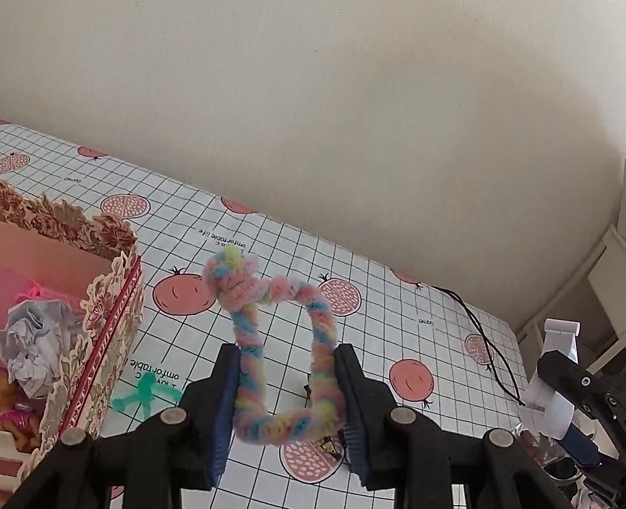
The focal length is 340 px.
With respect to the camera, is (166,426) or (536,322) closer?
(166,426)

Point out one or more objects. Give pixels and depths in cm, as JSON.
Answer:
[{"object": "box", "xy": [110, 329], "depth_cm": 20.4}]

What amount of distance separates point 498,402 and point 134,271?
50.2 centimetres

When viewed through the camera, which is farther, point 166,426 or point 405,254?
point 405,254

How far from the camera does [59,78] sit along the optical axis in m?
0.458

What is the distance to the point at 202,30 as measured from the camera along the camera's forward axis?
0.414 metres

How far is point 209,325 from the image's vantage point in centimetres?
33.5

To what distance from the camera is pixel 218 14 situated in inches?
15.64

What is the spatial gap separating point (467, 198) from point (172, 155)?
516 millimetres

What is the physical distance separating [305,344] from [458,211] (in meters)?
0.355

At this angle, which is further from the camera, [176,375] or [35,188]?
[35,188]

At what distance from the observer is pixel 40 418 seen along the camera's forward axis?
0.562ft

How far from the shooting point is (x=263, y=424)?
9.4cm

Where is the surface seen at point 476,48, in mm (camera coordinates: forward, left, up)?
(379, -246, 301)

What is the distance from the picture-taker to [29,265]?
0.253m

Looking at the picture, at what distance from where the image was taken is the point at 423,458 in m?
0.061

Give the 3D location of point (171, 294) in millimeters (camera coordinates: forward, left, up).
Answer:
(343, 154, -43)

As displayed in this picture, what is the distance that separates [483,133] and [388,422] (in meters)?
0.509
